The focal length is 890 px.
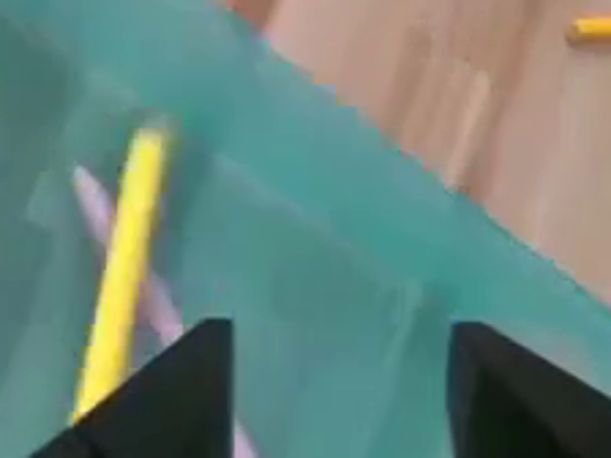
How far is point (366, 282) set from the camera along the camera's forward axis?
0.942 ft

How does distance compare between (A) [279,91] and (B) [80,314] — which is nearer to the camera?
(B) [80,314]

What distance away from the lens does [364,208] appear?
0.939 ft

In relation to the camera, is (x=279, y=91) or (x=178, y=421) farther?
(x=279, y=91)

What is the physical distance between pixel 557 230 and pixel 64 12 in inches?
7.76

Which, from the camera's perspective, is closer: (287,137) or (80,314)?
(80,314)

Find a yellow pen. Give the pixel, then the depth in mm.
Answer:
(118, 271), 236 mm

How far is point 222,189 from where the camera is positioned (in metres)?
0.26

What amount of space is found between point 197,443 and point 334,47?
218mm

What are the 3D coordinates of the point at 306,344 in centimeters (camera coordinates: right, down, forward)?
(0.0, 3.6, 27.5)

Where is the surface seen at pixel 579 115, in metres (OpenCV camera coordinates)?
(0.104, -0.043, 0.340)

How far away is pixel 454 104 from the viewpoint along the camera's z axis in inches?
12.07

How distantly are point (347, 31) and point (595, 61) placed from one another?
0.12 m

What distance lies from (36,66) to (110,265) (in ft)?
0.18

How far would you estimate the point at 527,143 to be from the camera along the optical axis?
0.33m

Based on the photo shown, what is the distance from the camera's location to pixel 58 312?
23.3 centimetres

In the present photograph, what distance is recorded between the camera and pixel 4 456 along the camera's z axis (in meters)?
0.23

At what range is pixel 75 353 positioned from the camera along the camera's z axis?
0.772ft
